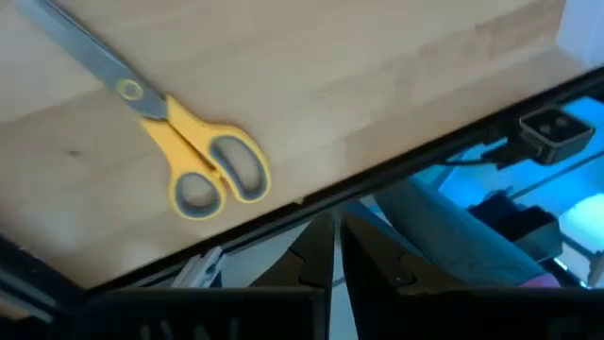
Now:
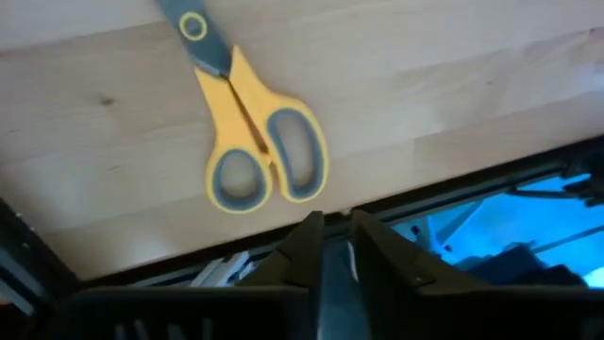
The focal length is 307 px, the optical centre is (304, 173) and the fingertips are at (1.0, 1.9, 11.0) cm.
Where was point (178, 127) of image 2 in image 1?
[137, 163]
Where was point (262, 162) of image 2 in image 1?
[213, 178]
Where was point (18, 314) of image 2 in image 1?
[41, 324]
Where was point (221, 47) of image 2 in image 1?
[156, 99]
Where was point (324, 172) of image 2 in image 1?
[267, 177]
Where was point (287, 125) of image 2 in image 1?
[227, 145]
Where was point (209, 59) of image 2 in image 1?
[148, 110]
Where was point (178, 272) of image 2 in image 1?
[165, 271]
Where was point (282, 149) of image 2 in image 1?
[228, 165]
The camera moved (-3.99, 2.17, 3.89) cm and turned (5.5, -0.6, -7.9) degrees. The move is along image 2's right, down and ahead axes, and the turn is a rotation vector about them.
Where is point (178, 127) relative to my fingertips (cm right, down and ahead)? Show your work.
In image 1: (137, 163)
Lens distortion: small
Corrected for the turn = (137, 163) rotated by (-5.5, 0.6, 7.9) degrees = (142, 170)
Parallax in y = 170 - 127 = 43 px
Pixels from centre = 170 - 173 = -3 px
Depth = (focal length * move down - pixels from centre * move ahead) / parallax = (307 * 2.17 - (-3) * 3.89) / 43 = (666.19 - (-11.67)) / 43 = 677.86 / 43 = 15.8 cm
Right of the camera = (x - centre x) * depth / focal length = (178 - 304) * 15.8 / 307 = -6.5 cm
Down from the camera = (y - centre y) * depth / focal length = (127 - 173) * 15.8 / 307 = -2.4 cm
Offset = (right, down, depth) - fingertips = (-6.5, -2.4, 15.8) - (1.0, 1.9, 11.0) = (-7.5, -4.3, 4.8) cm
Would closing now pinch that exact spot? no
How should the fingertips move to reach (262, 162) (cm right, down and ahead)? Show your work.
In image 1: (213, 178)
Lens distortion: small
Corrected for the turn = (213, 178) rotated by (-5.5, 0.6, 7.9) degrees = (214, 195)
Parallax in x = 214 - 262 = -48 px
Pixels from centre = 214 - 304 = -90 px
Depth = (focal length * move right - pixels from centre * move ahead) / parallax = (307 * (-3.99) - (-90) * 3.89) / (-48) = (-1224.93 - (-350.1)) / (-48) = -874.83 / (-48) = 18.2 cm
Right of the camera = (x - centre x) * depth / focal length = (262 - 304) * 18.2 / 307 = -2.5 cm
Down from the camera = (y - centre y) * depth / focal length = (162 - 173) * 18.2 / 307 = -0.7 cm
Offset = (right, down, depth) - fingertips = (-2.5, -0.7, 18.2) - (1.0, 1.9, 11.0) = (-3.5, -2.6, 7.2) cm
Would closing now pinch that exact spot? no
